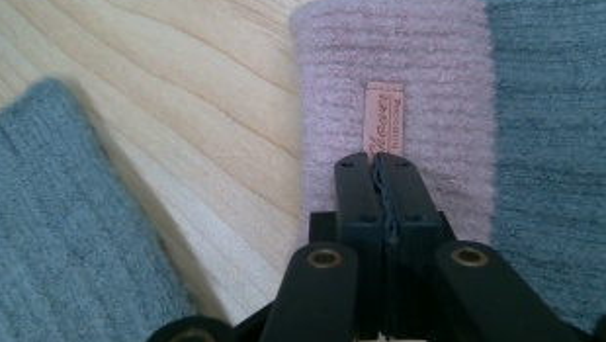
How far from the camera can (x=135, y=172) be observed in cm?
13.7

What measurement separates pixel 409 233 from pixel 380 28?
5.8cm

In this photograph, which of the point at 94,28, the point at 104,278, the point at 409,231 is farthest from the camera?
the point at 94,28

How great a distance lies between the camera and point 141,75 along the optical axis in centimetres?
14.1

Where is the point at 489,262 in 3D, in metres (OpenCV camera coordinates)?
(0.030, 0.015, 0.067)

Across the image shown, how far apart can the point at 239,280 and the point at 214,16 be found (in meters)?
0.08

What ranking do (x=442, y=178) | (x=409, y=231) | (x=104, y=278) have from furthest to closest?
(x=104, y=278), (x=442, y=178), (x=409, y=231)

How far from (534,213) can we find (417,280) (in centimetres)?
3.8

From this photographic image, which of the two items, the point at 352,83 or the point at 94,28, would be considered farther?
the point at 94,28

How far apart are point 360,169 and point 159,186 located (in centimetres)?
7.1

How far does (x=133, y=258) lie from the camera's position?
12.3 centimetres

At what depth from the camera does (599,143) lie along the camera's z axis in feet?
0.30

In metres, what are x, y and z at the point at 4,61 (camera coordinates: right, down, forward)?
(-0.101, -0.037, 0.151)

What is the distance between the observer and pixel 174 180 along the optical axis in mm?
135

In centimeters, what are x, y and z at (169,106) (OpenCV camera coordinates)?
(-4.2, -2.1, 13.8)

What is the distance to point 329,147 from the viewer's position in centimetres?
11.2

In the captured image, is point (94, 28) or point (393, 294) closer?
point (393, 294)

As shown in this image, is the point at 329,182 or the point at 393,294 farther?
the point at 329,182

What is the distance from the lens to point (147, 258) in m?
0.12

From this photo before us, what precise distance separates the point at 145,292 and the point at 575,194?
0.367ft

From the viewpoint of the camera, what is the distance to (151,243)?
0.12 metres

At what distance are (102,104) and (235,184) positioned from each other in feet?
0.17

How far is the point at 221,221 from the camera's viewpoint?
13.0 centimetres
